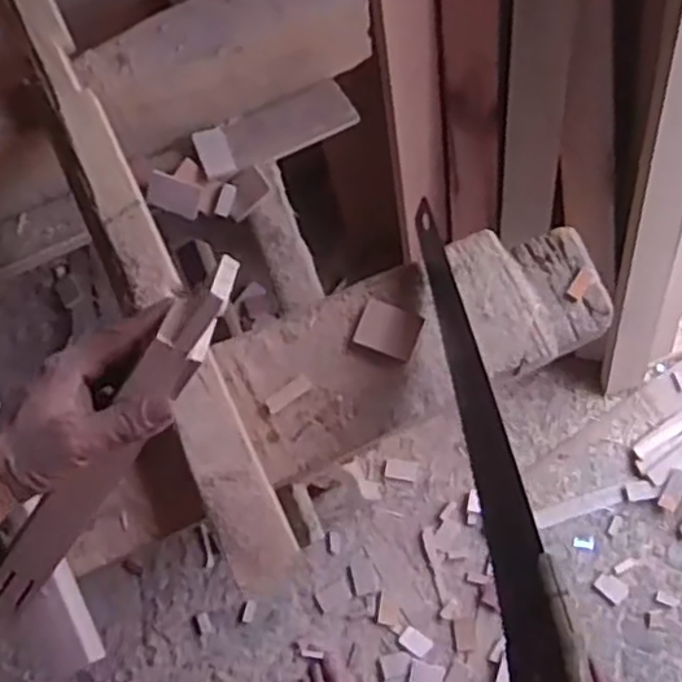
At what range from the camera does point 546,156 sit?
43.24 inches

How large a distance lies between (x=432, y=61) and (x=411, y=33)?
0.05 meters

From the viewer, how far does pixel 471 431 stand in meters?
0.65

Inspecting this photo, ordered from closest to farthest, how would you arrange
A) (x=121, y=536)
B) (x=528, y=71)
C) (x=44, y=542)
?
(x=44, y=542) → (x=121, y=536) → (x=528, y=71)

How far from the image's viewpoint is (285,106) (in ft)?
2.98

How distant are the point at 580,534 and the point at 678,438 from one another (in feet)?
0.79

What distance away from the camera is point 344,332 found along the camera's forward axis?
2.409ft

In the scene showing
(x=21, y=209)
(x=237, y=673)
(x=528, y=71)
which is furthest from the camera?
(x=237, y=673)

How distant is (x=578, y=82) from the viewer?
3.310 ft

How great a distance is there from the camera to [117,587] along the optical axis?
1.35 metres

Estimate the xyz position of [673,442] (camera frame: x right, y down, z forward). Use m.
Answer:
(0.577, 0.176, 1.360)

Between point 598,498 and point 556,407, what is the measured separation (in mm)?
171

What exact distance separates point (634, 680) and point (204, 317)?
1133 mm

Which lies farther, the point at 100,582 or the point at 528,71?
the point at 100,582

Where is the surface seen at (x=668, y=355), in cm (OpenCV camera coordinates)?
(57.6, 2.6, 138.8)

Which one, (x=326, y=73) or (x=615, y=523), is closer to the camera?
(x=326, y=73)

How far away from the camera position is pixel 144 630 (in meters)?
1.33

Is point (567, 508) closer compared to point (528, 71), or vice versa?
point (528, 71)

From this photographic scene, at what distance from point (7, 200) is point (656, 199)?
0.78 metres

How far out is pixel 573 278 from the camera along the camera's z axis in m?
0.78

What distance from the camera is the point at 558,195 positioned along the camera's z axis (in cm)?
113.4

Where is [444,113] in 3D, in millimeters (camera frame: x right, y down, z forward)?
(141, -306, 1107)

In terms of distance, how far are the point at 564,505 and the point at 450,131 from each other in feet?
2.16
